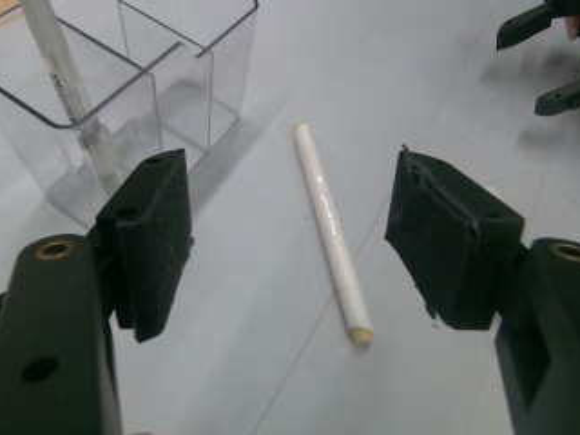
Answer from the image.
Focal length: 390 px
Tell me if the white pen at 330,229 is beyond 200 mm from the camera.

Yes

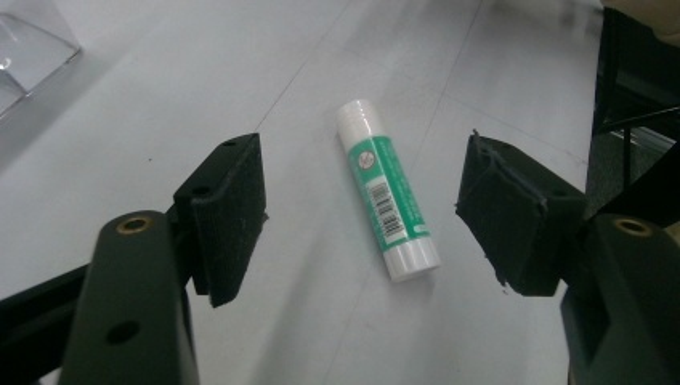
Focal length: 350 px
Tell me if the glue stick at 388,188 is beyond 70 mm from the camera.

Yes

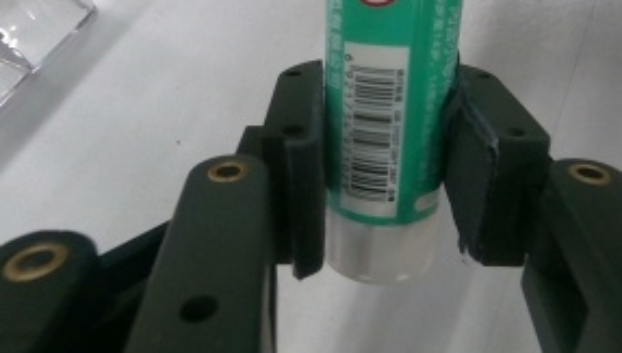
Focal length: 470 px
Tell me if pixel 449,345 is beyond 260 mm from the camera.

No

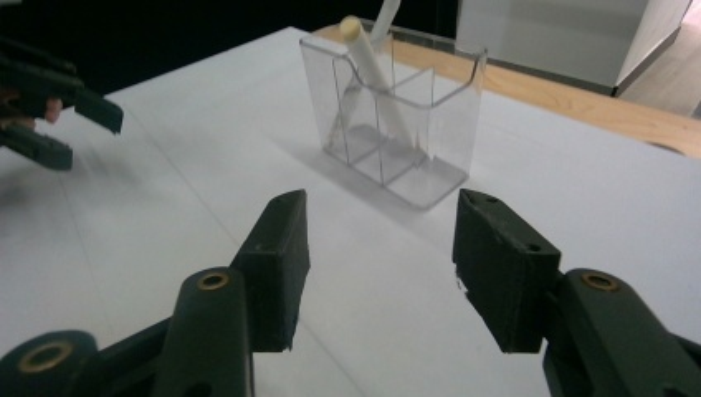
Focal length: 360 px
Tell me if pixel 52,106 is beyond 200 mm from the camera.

Yes

